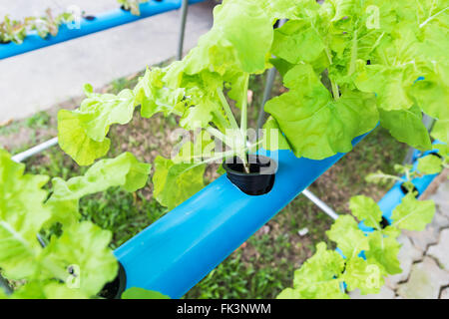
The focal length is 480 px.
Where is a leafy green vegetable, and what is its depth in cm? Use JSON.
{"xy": [359, 251], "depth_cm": 61.4}
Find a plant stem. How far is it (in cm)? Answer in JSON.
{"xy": [244, 122], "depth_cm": 53.3}
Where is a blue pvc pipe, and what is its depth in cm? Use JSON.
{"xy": [211, 227], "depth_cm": 45.3}
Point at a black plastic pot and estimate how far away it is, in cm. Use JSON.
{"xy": [254, 175], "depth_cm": 48.5}
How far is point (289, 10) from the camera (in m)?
0.464
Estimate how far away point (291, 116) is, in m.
0.461
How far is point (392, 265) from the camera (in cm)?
64.6
